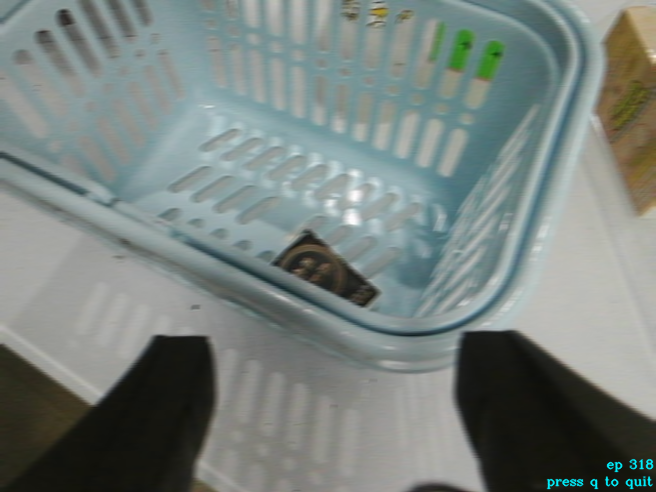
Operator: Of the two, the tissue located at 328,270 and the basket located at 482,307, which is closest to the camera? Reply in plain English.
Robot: Of the tissue located at 328,270 and the basket located at 482,307, the one in front from the camera's view is the basket.
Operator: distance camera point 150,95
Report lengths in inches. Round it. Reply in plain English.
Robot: Point 150,95 has a depth from the camera of 16 inches.
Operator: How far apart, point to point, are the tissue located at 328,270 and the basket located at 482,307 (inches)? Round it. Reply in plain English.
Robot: Straight-line distance, the tissue located at 328,270 to the basket located at 482,307: 7 inches.
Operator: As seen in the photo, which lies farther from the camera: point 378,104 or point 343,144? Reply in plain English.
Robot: Of point 378,104 and point 343,144, the one sitting further away is point 343,144.
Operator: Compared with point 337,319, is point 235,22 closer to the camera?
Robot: Nope.
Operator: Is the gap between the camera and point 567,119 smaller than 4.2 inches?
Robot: Nope.
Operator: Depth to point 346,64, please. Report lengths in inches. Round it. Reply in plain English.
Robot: The camera is separated from point 346,64 by 14 inches.
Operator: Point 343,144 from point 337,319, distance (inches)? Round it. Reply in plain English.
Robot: As the crow flies, point 343,144 to point 337,319 is 11 inches.
